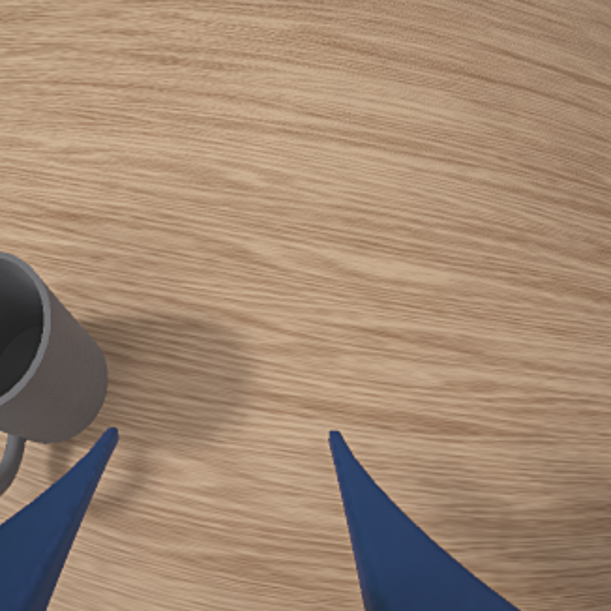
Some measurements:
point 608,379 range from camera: 0.29 metres
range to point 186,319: 0.27 metres
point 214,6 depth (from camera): 0.38 metres
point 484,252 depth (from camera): 0.31 metres
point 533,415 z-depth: 0.27 metres
